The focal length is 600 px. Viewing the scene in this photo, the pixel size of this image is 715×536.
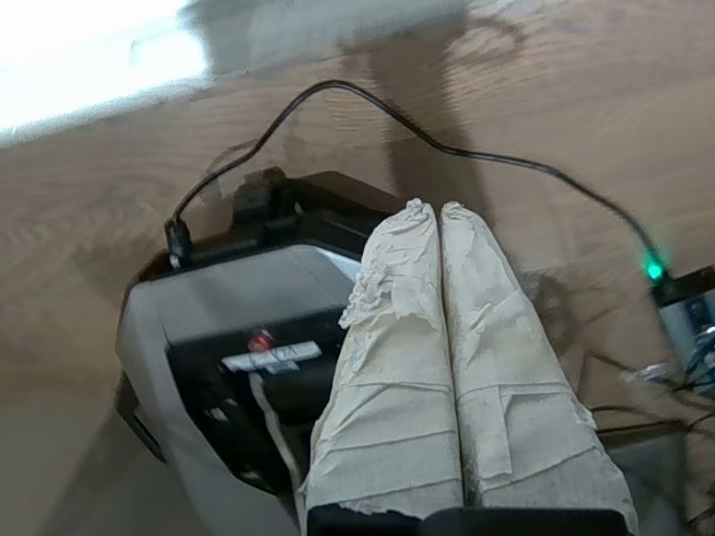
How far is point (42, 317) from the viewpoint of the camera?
1.11 m

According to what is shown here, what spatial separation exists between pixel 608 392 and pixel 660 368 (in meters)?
0.10

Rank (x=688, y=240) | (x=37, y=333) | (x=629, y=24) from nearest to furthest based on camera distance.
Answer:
(x=629, y=24) → (x=688, y=240) → (x=37, y=333)

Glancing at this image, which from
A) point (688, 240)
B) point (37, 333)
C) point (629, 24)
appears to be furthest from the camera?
point (37, 333)

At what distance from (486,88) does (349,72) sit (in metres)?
0.18

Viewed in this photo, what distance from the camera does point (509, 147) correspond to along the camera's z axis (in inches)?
31.20

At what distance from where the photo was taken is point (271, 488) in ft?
2.99

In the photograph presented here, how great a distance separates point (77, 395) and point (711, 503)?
1.26 m

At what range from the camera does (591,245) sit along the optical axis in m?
0.86

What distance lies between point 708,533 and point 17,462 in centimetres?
132.9

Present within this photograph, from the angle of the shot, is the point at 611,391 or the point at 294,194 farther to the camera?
the point at 611,391

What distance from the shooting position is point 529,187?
82.4 centimetres

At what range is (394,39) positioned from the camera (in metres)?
0.75

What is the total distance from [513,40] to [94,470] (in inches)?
38.24

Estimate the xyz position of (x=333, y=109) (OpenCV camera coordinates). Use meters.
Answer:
(-0.031, -0.215, 0.802)

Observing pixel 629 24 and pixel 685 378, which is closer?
pixel 629 24

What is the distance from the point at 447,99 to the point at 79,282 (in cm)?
70.7

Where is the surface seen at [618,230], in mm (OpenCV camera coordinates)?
(382, -54, 844)

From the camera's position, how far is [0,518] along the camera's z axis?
1018 mm

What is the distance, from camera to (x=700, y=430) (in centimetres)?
104.1

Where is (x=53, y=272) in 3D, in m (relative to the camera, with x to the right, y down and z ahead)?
(-0.522, 0.007, 1.044)

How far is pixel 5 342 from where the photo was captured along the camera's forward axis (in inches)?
45.81

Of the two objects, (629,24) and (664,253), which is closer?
(629,24)
